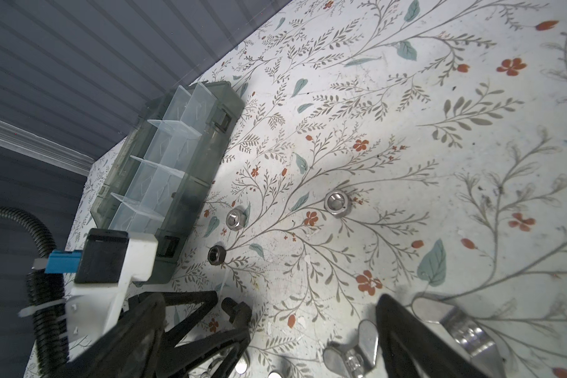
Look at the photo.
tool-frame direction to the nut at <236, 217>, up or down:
down
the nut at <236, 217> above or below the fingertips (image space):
above
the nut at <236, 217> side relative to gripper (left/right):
left
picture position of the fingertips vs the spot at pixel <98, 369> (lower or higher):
higher
